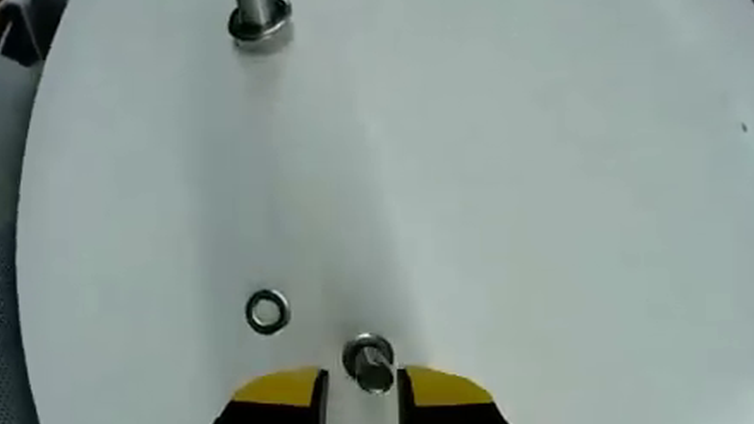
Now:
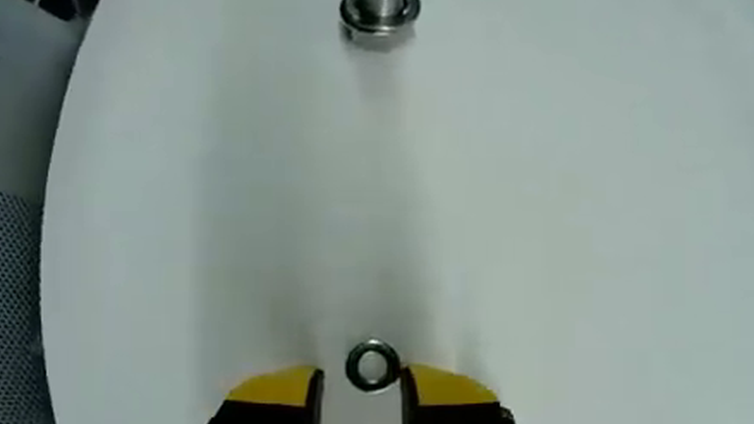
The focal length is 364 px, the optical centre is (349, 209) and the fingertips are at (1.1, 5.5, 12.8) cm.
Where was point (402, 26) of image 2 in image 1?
[277, 30]
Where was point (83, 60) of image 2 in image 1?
[41, 98]
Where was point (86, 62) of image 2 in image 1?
[44, 100]
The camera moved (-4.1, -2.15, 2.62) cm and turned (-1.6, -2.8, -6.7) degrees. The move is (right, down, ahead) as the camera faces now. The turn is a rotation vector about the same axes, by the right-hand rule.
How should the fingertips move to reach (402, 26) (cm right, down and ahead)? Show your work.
Same point in image 1: (277, 30)
Lens distortion: too large to triangulate
Depth ≈ 14.4 cm
Right of the camera ≈ 2.3 cm
Down from the camera ≈ -8.0 cm
From the fingertips = (right, down, depth) - fingertips = (2.3, -8.0, 14.4) - (1.1, 5.5, 12.8) = (1.2, -13.5, 1.6) cm
Between the fingers? no
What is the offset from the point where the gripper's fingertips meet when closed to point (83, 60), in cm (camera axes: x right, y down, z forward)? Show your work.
Same point in image 1: (41, 98)
Lens distortion: too large to triangulate
Depth ≈ 17.1 cm
Right of the camera ≈ -17.0 cm
Down from the camera ≈ -9.5 cm
From the fingertips = (right, down, depth) - fingertips = (-17.0, -9.5, 17.1) - (1.1, 5.5, 12.8) = (-18.1, -15.0, 4.3) cm
Between the fingers? no
